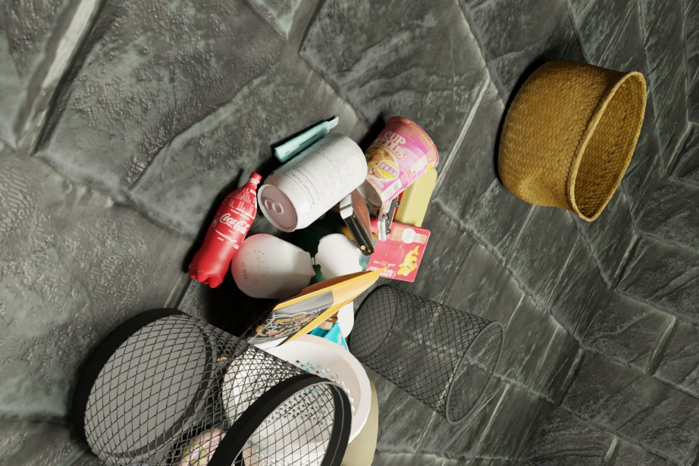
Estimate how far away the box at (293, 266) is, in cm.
86.8
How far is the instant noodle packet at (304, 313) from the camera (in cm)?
87.0
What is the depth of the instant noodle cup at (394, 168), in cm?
100.0
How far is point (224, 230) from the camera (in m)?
0.79
